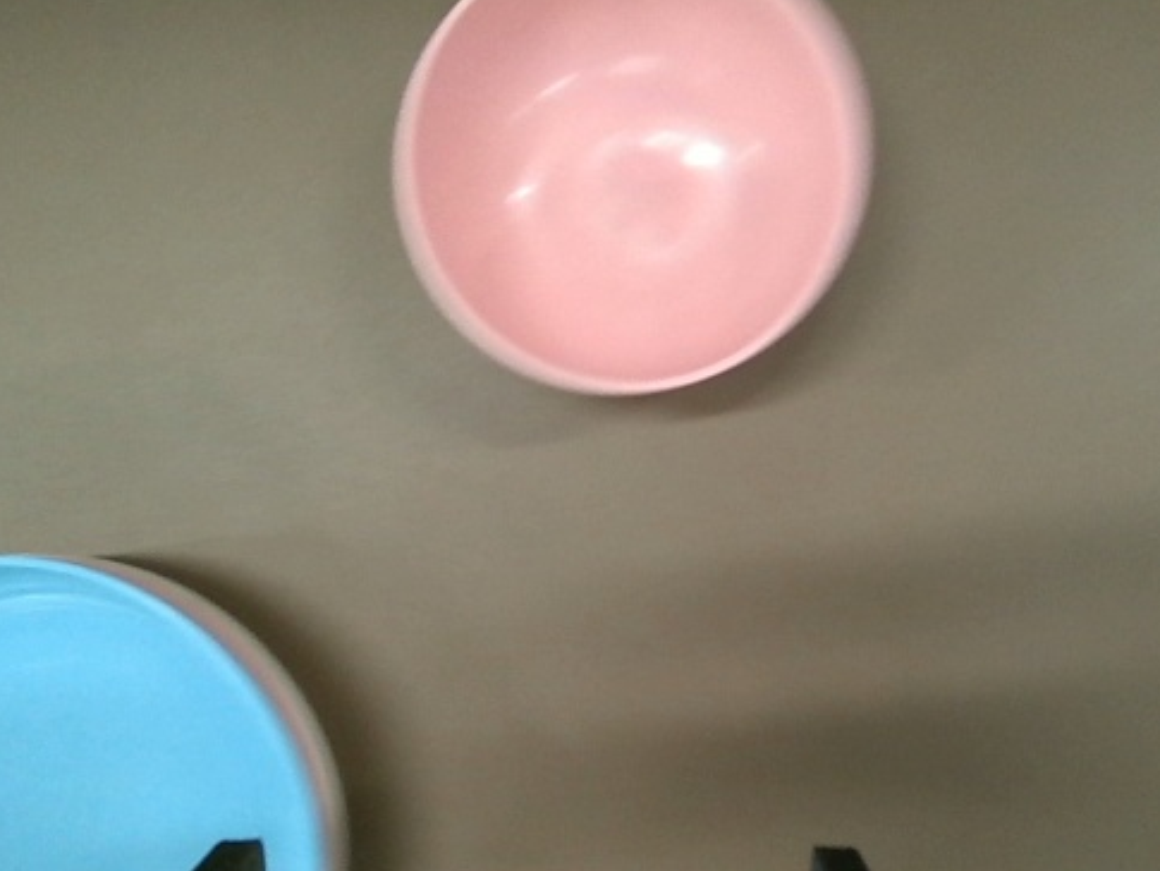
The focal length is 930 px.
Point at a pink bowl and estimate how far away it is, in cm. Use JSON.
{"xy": [637, 144], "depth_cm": 31.2}
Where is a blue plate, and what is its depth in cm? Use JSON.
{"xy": [58, 726], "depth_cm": 33.3}
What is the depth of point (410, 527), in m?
0.337
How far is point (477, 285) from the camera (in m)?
0.288
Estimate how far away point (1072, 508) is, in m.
0.321
